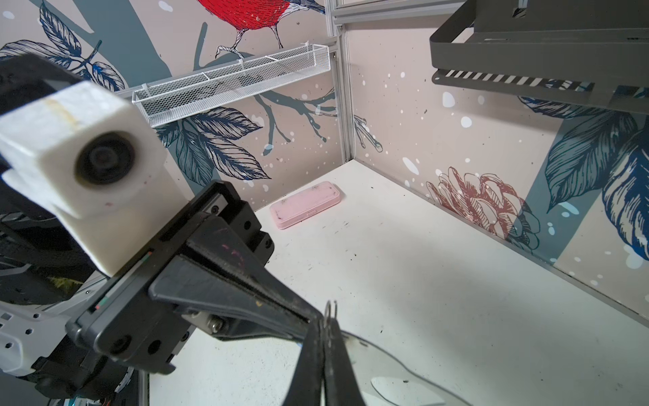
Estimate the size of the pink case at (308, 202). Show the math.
Actual span ≈ 20.3 cm
Edge pixels: (273, 218), (337, 190)
Span in pixels = √((337 - 273)² + (218 - 190)²) = 70 px
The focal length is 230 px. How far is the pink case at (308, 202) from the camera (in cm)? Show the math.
Distance = focal length × actual span / span in pixels = 230 × 20.3 / 70 = 66.7 cm
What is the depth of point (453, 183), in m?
0.59
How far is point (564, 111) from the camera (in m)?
0.37
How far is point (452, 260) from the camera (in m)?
0.49
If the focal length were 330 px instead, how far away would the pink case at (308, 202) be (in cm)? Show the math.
Distance = focal length × actual span / span in pixels = 330 × 20.3 / 70 = 95.7 cm
